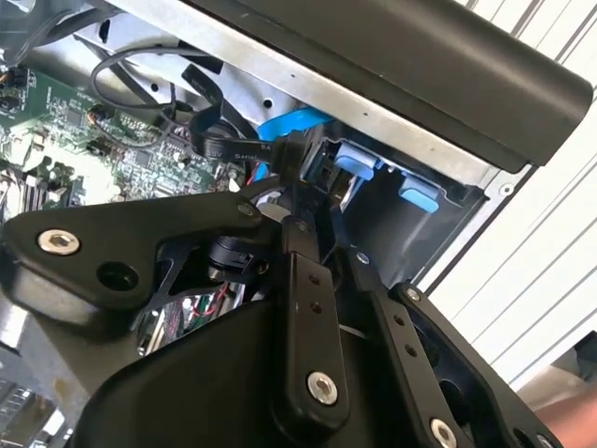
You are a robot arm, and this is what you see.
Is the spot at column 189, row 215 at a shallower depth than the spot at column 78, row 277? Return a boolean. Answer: false
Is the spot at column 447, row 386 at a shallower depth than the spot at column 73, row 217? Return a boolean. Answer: false
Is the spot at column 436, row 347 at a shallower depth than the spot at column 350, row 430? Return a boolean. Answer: false
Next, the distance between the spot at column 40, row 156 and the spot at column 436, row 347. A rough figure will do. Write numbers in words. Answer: thirteen inches
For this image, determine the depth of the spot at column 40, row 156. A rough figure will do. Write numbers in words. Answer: twelve inches
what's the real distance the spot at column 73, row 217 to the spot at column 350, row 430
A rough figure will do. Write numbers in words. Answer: three inches
